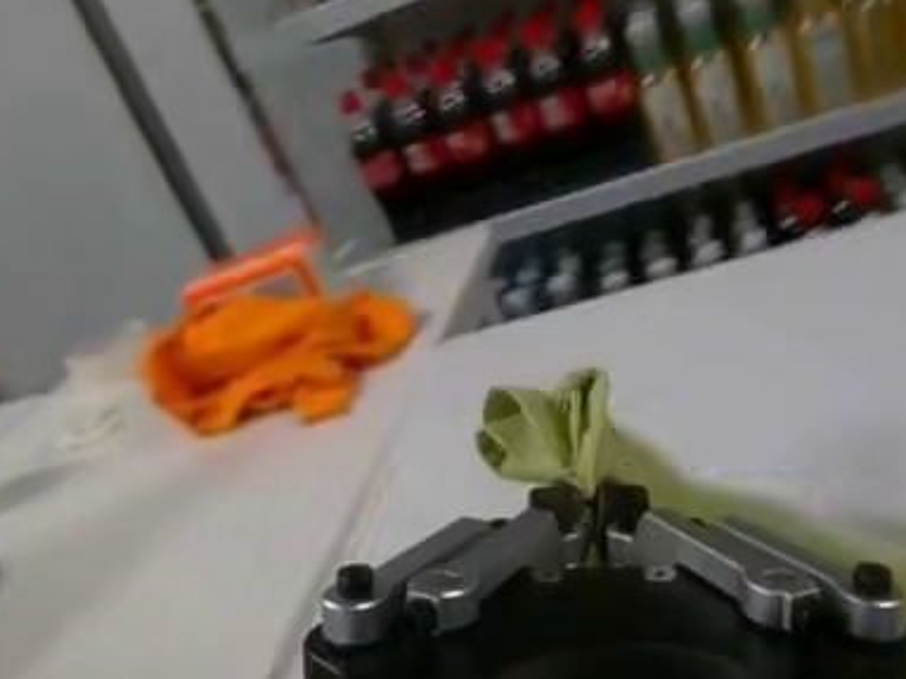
The longest measurement of the cloth near [263, 353] is around 9.3 in.
Measured from the camera, the cloth near [263, 353] is 27.8 in away.
